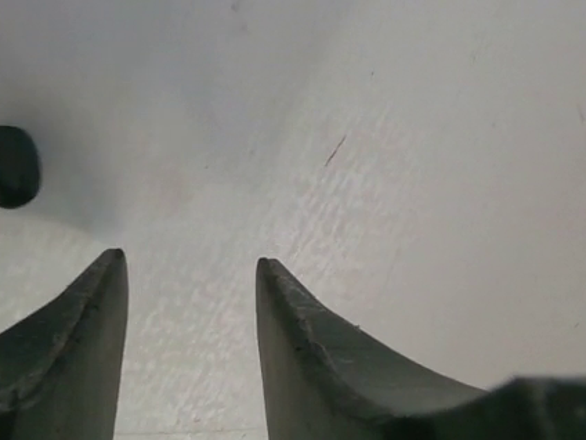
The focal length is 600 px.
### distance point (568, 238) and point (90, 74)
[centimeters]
The real-world distance between point (568, 238) and point (90, 74) is approximately 19 cm.

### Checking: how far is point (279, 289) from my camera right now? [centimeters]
The distance from the camera to point (279, 289) is 12 cm.

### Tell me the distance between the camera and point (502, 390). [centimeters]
The camera's distance to point (502, 390) comes out to 4 cm.

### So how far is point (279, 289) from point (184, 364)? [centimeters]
The distance separating point (279, 289) and point (184, 364) is roughly 8 cm.

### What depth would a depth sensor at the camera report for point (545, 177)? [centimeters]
Relative to the camera, point (545, 177) sits at a depth of 22 cm.

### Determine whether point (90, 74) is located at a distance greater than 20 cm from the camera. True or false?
False

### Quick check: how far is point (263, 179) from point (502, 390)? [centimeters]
The distance from point (263, 179) to point (502, 390) is 13 cm.

